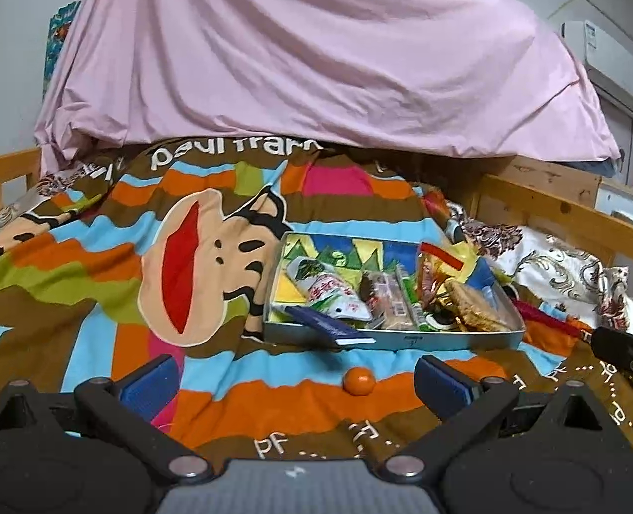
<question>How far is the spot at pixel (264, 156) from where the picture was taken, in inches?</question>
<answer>About 29.3 in.</answer>
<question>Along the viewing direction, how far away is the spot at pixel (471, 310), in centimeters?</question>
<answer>About 46.2 cm.</answer>
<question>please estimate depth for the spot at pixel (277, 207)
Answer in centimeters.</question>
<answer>About 68.2 cm.</answer>
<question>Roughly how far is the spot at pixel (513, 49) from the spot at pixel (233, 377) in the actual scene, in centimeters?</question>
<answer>About 96.8 cm.</answer>
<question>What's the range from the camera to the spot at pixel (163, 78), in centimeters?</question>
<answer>About 81.4 cm.</answer>
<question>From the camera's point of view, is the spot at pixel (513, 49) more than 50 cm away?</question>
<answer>Yes.</answer>
